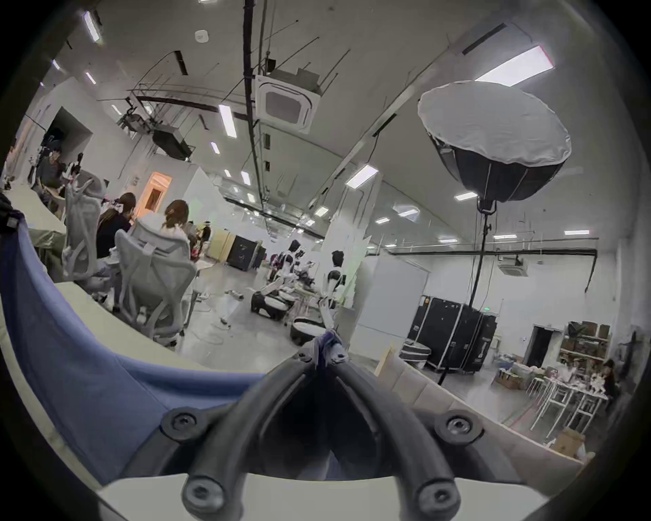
Which is closer: the spot at pixel (276, 138), the spot at pixel (242, 322)? Return JSON. -> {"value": "spot at pixel (242, 322)"}
Which is closer: the spot at pixel (167, 203), the spot at pixel (408, 106)? Return JSON. -> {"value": "spot at pixel (408, 106)"}
Which is closer: the spot at pixel (462, 153), the spot at pixel (245, 116)? Return JSON. -> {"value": "spot at pixel (462, 153)"}
Not the pixel distance, the real one: how far is the spot at pixel (167, 203) from the spot at pixel (408, 106)? Use m. Return JSON. -> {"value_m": 7.31}
What's the camera depth reading for the spot at pixel (463, 383)? Use m. Return JSON. -> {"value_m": 2.68}
